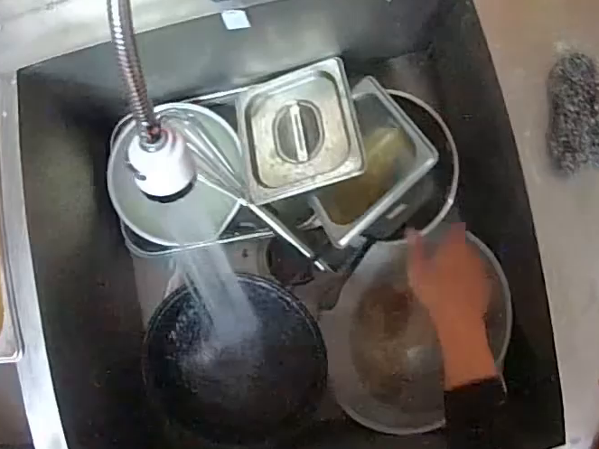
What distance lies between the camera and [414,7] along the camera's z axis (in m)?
0.632

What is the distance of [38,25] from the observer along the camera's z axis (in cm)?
54.9

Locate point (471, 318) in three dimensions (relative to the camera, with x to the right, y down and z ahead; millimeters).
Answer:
(148, 82, 458)

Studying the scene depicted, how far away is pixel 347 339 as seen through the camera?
2.492ft

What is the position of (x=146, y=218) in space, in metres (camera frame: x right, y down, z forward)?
(-0.209, -0.007, 0.739)

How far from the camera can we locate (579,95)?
47.7 centimetres

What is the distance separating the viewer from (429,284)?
1.585 ft

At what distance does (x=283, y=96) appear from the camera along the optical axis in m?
0.748

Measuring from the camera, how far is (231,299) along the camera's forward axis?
2.474 feet

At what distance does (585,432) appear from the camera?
48.0cm

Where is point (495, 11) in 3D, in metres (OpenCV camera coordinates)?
(0.209, -0.219, 0.526)

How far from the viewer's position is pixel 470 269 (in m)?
0.501
